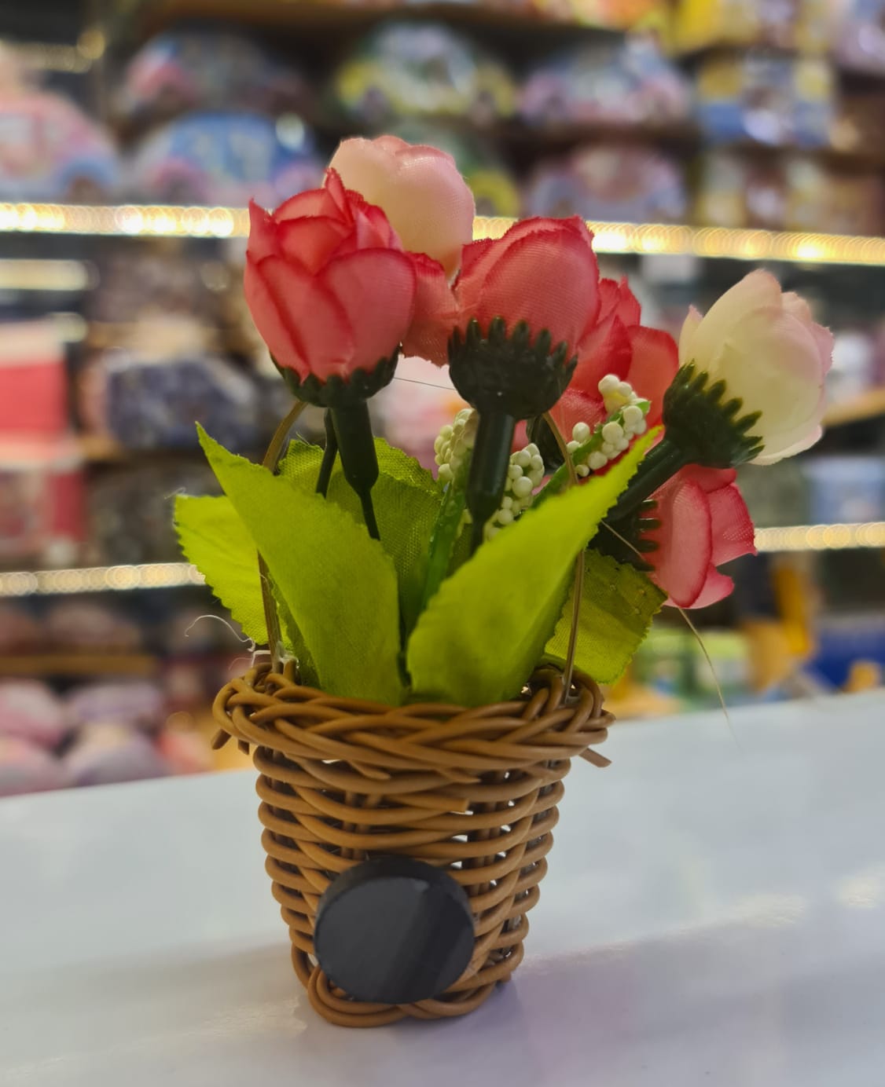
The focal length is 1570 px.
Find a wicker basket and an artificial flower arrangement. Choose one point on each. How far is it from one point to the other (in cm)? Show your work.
Wicker basket: pixel (412, 809), depth ≈ 19.6 cm
Artificial flower arrangement: pixel (463, 548), depth ≈ 20.6 cm
Difference across the image ≈ 3.3 cm
Depth difference = 20.6 − 19.6 = 1.0 cm
Straight-line distance = √(difference across the image² + depth difference²) = √(3.3² + 1.0²) = 3.4 cm
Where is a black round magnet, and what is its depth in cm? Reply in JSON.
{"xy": [394, 931], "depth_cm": 19.7}
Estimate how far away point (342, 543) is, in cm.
19.7
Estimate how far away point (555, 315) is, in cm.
19.0
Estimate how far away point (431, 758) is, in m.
0.189
